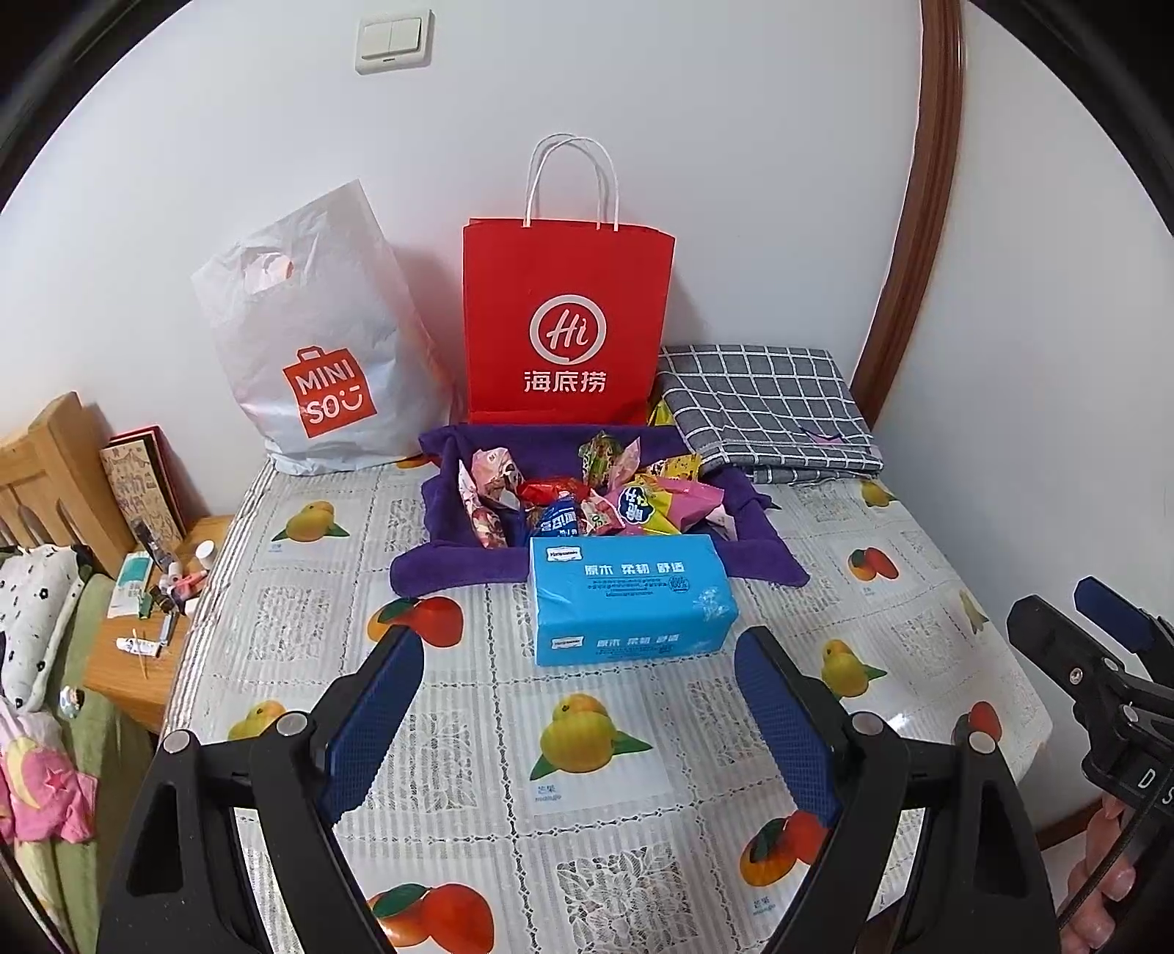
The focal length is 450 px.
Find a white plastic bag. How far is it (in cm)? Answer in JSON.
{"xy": [323, 346], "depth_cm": 38.2}
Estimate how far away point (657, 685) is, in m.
0.33
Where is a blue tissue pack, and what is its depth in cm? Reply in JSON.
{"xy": [605, 597], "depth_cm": 32.0}
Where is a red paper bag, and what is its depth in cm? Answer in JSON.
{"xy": [564, 303], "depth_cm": 44.9}
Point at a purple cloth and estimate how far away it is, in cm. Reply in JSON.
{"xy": [450, 558], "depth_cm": 37.1}
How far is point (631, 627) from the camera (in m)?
0.32
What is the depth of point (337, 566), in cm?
38.6
